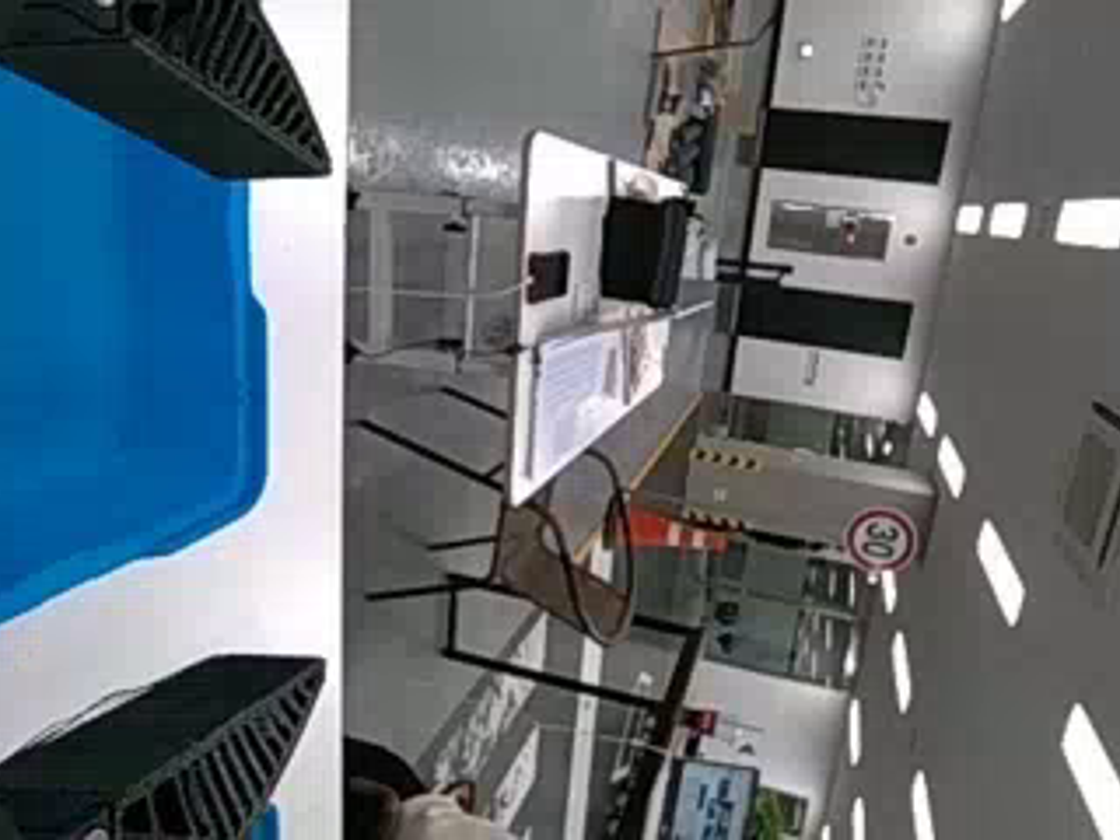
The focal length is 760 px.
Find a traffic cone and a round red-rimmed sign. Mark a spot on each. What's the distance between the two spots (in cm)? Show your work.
Traffic cone: pixel (652, 530), depth ~ 490.5 cm
Round red-rimmed sign: pixel (880, 540), depth ~ 493.0 cm
Gap in the image plane ~ 148.7 cm
Depth gap = 493.0 - 490.5 = 2.5 cm
Total distance = sqrt(gap in the image plane**2 + depth gap**2) = sqrt(148.7**2 + 2.5**2) = 148.7 cm
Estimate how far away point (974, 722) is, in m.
5.268
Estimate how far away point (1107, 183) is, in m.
4.610
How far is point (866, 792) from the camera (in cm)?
815.0
